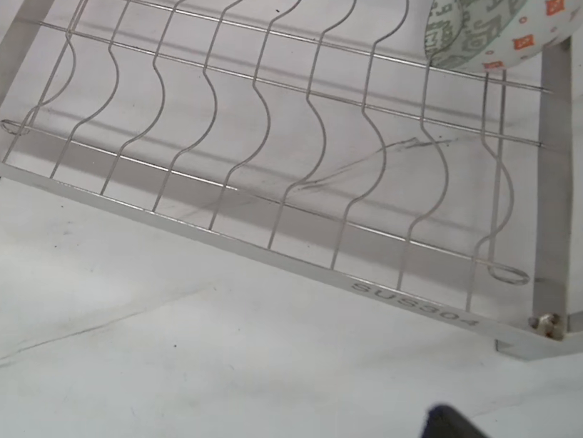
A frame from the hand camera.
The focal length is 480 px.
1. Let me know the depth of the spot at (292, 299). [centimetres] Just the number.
33.5
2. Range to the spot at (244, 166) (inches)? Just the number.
14.0
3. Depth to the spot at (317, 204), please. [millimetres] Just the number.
354
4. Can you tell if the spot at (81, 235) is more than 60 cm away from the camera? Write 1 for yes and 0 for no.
0
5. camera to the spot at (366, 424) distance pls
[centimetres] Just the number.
32.0
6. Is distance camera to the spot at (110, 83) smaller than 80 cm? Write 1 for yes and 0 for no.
1
